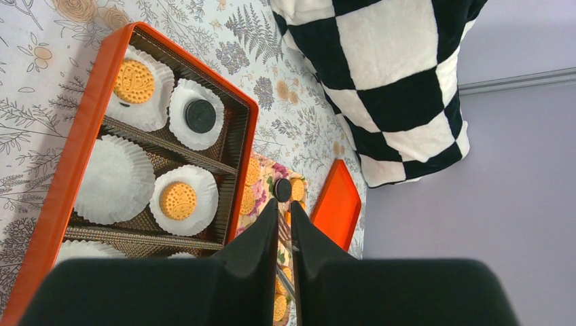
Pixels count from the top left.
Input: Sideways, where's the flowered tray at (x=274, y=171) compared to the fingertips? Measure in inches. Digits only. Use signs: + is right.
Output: -1.0
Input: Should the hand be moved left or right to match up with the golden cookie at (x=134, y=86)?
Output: left
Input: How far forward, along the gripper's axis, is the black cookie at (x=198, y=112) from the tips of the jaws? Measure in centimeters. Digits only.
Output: 23.2
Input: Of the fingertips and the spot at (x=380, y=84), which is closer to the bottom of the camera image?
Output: the fingertips
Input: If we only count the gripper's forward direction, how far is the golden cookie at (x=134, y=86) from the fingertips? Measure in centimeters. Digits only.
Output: 19.6
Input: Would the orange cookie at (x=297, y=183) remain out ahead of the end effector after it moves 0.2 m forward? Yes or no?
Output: yes
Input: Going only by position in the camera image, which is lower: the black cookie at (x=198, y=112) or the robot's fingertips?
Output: the robot's fingertips
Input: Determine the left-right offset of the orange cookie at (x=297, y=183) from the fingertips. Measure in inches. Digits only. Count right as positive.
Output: 0.7
